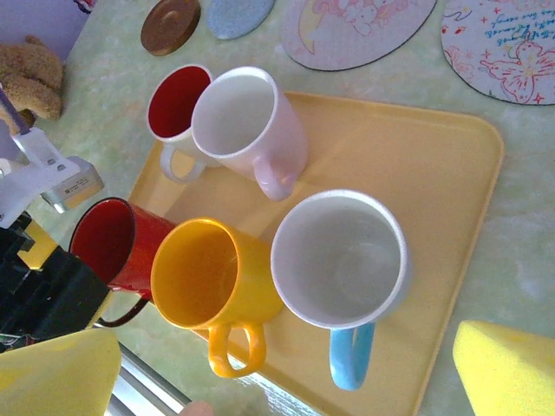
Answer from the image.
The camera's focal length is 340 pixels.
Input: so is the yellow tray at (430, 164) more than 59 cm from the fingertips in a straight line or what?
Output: No
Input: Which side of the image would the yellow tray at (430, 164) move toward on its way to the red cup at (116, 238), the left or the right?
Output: left
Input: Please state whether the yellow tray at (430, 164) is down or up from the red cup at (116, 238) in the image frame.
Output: up
